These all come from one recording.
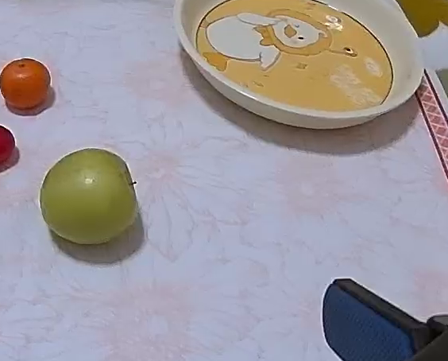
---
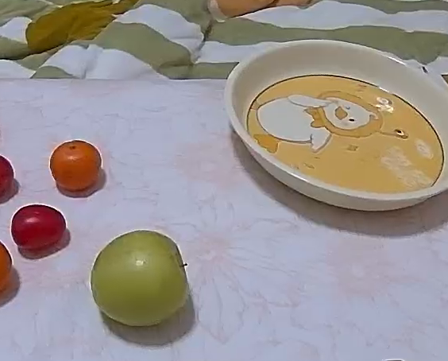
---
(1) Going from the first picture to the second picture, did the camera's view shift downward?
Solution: no
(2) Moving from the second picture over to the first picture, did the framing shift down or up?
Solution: down
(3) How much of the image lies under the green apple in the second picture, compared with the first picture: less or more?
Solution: less
